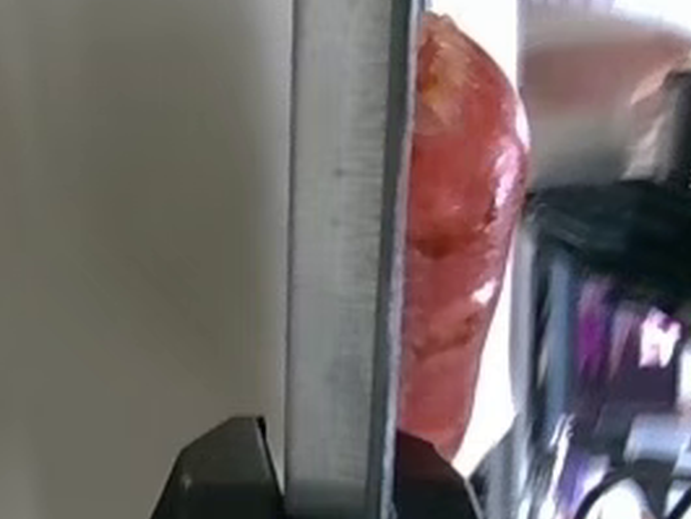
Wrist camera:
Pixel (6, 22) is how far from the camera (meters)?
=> 0.12 m.
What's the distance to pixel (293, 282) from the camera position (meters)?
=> 0.07 m.
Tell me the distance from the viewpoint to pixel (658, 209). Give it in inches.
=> 13 in.
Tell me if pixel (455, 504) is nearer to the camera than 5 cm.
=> No.
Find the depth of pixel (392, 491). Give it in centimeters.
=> 7 cm.
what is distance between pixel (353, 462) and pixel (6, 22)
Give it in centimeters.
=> 8 cm.
